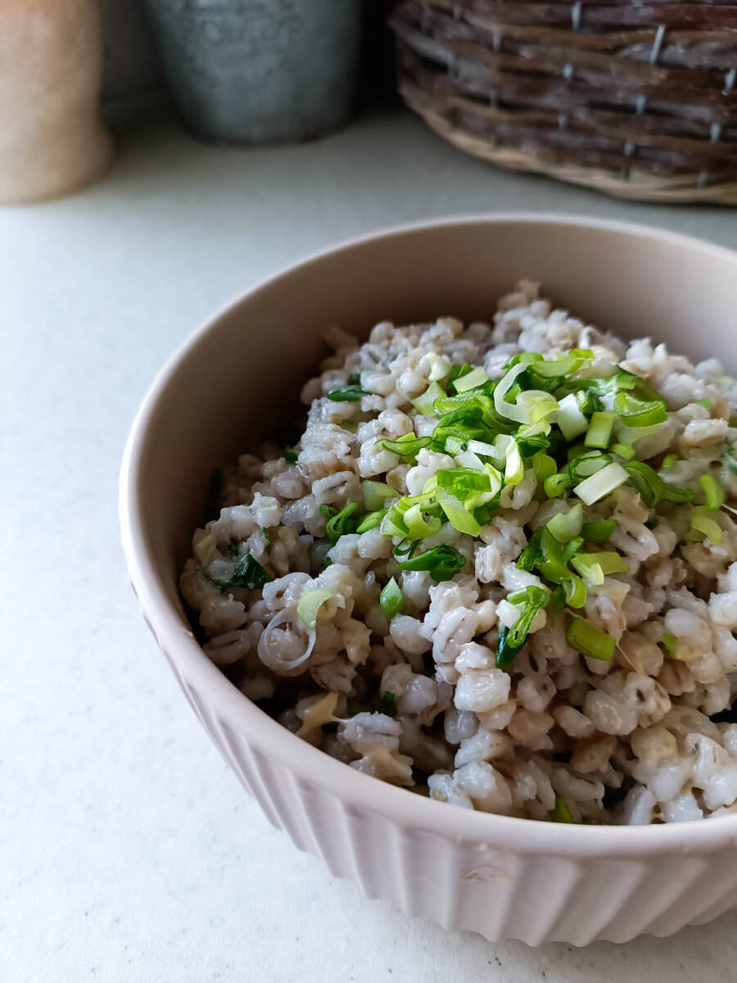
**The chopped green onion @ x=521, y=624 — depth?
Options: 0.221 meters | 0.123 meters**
0.221 meters

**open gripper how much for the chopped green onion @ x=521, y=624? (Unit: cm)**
0.6 centimeters

